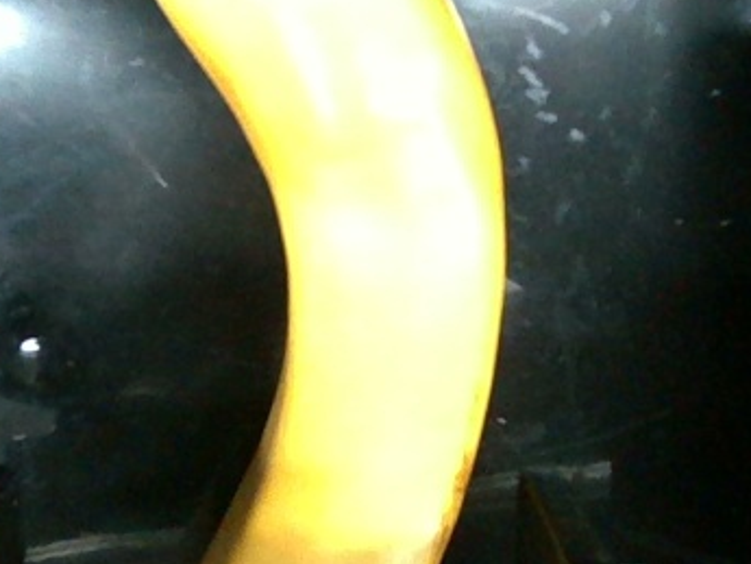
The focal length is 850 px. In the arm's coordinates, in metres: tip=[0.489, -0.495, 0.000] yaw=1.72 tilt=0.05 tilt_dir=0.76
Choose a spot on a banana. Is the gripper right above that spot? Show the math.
Banana: pixel (327, 35)
Spot straight below the gripper: (269, 522)
Offset right in the image ~ 0.012 m
Offset up in the image ~ 0.091 m
Image right, in the arm's axes = (cos(yaw), sin(yaw)) = (cos(1.72), sin(1.72)) = (-0.149, 0.989)
Image up, in the arm's axes = (-sin(yaw), cos(yaw)) = (-0.989, -0.149)
Move = offset right * image right + offset up * image up = 0.012 * (-0.149, 0.989) + 0.091 * (-0.989, -0.149) = (-0.092, -0.002) m
Goal = tip + move = (0.489, -0.495) + (-0.092, -0.002) = (0.397, -0.497) m
Distance to move = sqrt((-0.092)**2 + (-0.002)**2) = 0.092 m
Lined up (within 0.02 m)? 0.092 >= 0.02, so no
